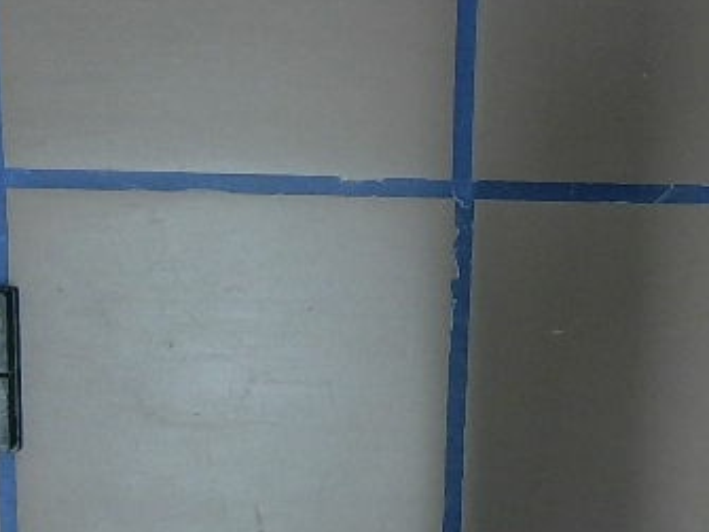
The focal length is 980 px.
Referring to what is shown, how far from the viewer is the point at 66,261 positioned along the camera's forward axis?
514mm

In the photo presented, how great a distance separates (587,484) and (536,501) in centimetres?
2.9

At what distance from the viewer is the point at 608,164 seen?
0.494 meters

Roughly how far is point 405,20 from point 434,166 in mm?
74

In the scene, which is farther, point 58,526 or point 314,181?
point 58,526

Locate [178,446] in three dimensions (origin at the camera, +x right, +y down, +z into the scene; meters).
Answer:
(-0.094, 0.096, 0.531)

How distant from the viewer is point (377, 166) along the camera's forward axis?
0.498m

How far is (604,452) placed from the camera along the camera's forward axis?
0.522 meters

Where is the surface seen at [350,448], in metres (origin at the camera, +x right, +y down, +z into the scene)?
(-0.002, 0.097, 0.527)

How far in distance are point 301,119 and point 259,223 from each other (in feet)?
0.189

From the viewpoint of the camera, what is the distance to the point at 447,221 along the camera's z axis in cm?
50.2

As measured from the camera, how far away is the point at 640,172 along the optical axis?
19.44 inches

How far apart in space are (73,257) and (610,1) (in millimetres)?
302

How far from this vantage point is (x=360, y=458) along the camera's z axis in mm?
528

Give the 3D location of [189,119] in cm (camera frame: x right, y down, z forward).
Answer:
(-8.3, -7.4, 49.8)

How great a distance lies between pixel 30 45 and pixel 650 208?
1.060 ft

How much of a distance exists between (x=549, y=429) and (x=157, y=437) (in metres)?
0.209

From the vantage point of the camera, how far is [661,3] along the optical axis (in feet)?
1.569

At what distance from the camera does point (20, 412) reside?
52.8cm
